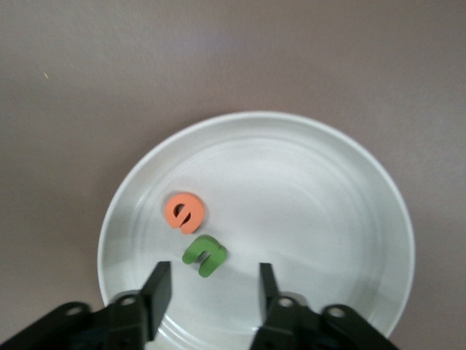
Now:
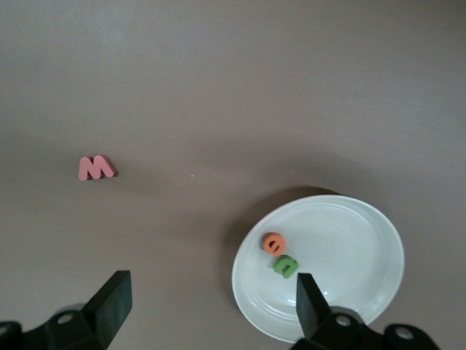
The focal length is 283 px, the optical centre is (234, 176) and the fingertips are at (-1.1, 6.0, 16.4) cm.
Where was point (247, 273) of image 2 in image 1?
[142, 268]
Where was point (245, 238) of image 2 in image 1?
[122, 185]
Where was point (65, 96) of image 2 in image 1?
out of view
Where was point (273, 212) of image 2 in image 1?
[168, 140]
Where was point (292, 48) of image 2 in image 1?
out of view
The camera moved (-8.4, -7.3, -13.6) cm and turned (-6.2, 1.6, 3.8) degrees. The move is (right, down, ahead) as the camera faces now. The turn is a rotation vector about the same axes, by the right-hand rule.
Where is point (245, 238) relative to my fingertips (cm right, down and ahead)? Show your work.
In image 1: (122, 185)
Lens distortion: small
With the camera's turn undone = (122, 185) rotated by (6.2, -1.6, -3.8) degrees = (112, 162)
Shift in x = 112 - 245 = -133 px
Pixels from centre = 112 - 234 = -122 px
Depth = (focal length * move right - pixels from centre * move ahead) / shift = (283 * (-8.4) - (-122) * (-13.6)) / (-133) = (-2377.2 - 1659.2) / (-133) = -4036.4 / (-133) = 30.3 cm
Right of the camera = (x - centre x) * depth / focal length = (245 - 234) * 30.3 / 283 = 1.2 cm
Down from the camera = (y - centre y) * depth / focal length = (238 - 176) * 30.3 / 283 = 6.6 cm
From the fingertips = (right, down, depth) - fingertips = (1.2, 6.6, 30.3) - (-1.1, 6.0, 16.4) = (2.3, 0.6, 13.9) cm
Would the fingertips close on that exact spot? no
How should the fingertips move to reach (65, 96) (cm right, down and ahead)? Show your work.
In image 1: out of view, so can't triangulate
Depth: about 27.7 cm
Right of the camera: about -16.8 cm
Down from the camera: about -7.9 cm
From the fingertips = (right, down, depth) - fingertips = (-16.8, -7.9, 27.7) - (-1.1, 6.0, 16.4) = (-15.7, -13.9, 11.3) cm
Would the fingertips close on that exact spot? no
